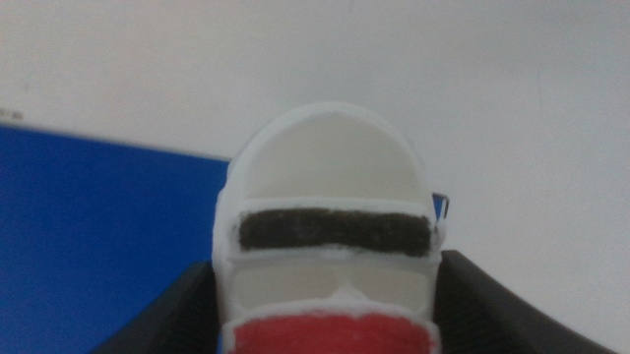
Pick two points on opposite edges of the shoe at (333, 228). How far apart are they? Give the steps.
Real span ≈ 11.4 cm
Edges: (213, 228), (444, 228)
Apparent span = 444 - 213 = 231 px
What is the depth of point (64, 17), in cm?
19.6
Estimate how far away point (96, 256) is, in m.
0.197
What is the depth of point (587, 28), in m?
0.251
